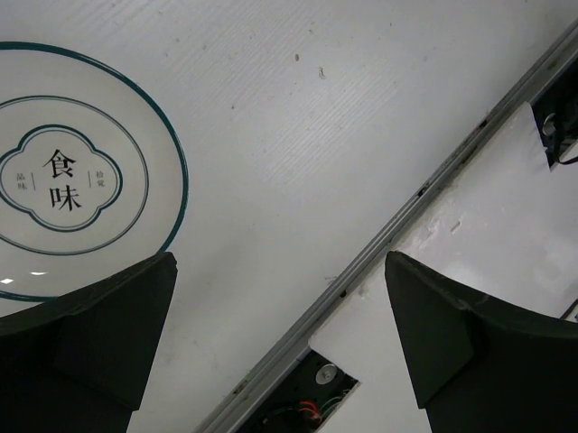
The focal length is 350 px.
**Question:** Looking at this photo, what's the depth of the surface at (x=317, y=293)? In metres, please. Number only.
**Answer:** 0.400

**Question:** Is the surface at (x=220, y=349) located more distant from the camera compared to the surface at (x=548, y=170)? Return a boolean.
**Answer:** False

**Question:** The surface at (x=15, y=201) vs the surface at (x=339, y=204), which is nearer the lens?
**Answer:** surface at (x=15, y=201)

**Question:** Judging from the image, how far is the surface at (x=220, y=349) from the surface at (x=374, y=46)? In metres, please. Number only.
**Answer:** 0.336

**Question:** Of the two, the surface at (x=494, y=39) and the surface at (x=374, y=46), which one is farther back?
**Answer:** surface at (x=494, y=39)

